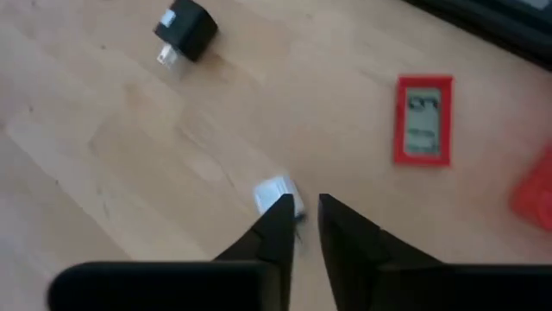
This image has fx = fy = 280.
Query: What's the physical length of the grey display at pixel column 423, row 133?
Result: 0.045 m.
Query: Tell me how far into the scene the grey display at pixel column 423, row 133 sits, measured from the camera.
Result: 0.186 m.
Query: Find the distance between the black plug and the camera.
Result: 0.216 m.
